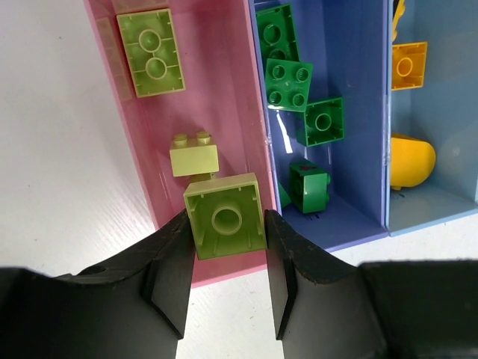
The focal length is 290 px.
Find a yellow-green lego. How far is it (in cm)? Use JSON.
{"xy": [193, 156], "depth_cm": 19.5}
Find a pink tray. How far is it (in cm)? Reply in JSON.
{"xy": [219, 102], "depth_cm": 21.9}
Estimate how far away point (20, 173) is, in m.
0.212
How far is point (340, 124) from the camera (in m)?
0.219
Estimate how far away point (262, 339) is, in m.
0.309
